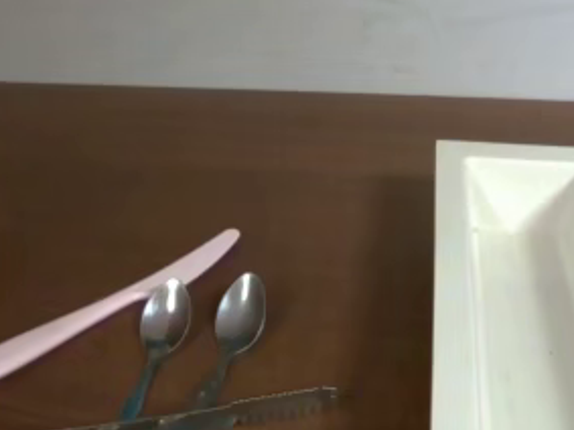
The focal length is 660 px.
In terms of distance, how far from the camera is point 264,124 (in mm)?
572

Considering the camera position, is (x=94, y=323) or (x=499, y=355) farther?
(x=94, y=323)

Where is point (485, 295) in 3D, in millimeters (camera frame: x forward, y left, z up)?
(379, -115, -46)

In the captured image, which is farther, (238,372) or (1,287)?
(1,287)

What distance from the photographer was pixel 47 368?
0.343 metres

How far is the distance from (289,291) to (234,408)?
0.293 feet

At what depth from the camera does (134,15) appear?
61.9 cm

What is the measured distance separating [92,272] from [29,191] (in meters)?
0.128

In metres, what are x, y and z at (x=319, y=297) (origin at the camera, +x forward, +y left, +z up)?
(0.379, -0.019, -0.047)

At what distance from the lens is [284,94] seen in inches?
24.62

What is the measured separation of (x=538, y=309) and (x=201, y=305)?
0.190 m

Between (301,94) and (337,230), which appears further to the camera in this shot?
(301,94)

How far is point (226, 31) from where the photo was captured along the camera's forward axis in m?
0.608

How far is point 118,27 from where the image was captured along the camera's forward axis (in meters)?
0.628

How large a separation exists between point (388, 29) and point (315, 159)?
15.0 cm

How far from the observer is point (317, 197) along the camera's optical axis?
469mm

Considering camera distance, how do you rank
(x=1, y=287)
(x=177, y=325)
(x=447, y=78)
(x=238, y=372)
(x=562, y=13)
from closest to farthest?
(x=238, y=372)
(x=177, y=325)
(x=1, y=287)
(x=562, y=13)
(x=447, y=78)

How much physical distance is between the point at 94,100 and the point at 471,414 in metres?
0.501

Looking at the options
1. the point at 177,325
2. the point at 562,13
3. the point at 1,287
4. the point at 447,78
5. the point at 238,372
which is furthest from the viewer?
the point at 447,78

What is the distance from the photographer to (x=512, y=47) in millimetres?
564

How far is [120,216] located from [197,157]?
93 mm

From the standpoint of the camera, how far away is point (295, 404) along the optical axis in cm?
31.4

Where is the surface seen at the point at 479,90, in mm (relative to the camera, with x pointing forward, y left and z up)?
(589, -174, 112)
